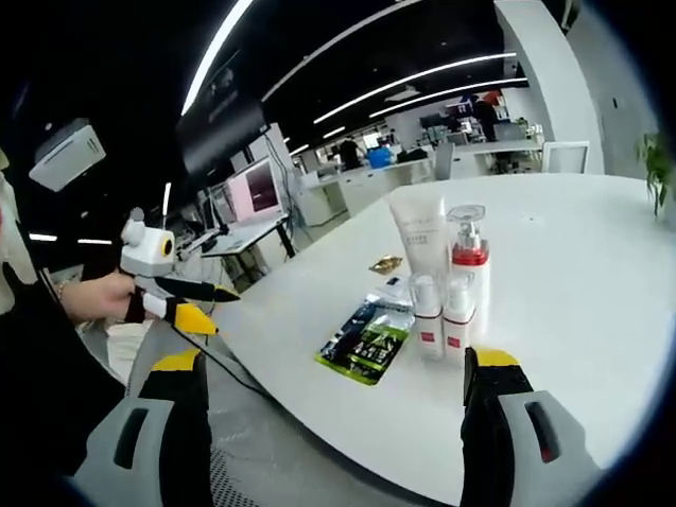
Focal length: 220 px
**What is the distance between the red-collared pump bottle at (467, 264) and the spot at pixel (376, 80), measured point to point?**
510.0 centimeters

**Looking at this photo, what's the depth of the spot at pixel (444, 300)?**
19.0 centimeters

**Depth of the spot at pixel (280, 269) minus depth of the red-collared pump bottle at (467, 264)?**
52.1 centimeters

